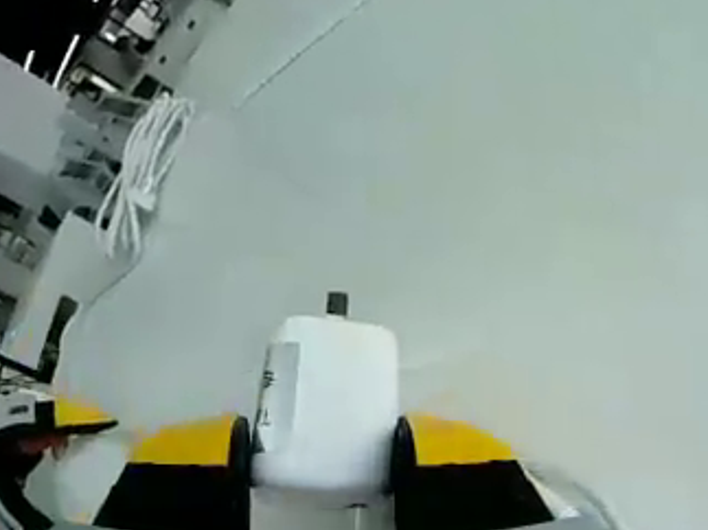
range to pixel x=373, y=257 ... 19 cm
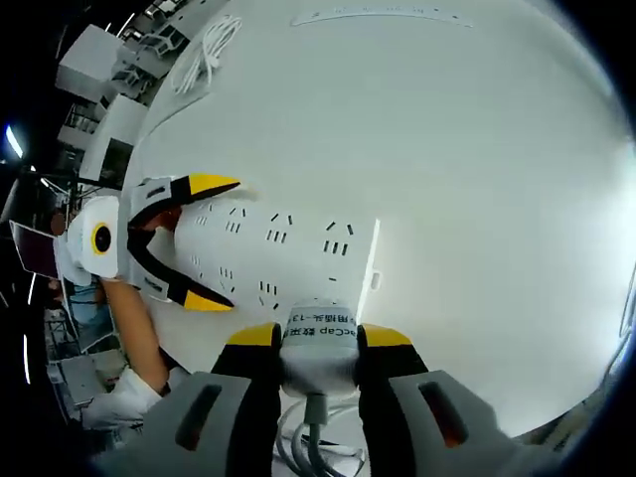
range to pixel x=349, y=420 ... 16 cm
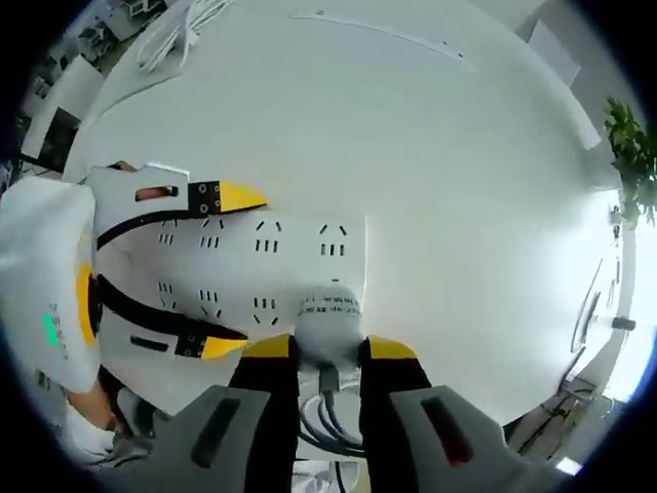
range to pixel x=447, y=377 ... 17 cm
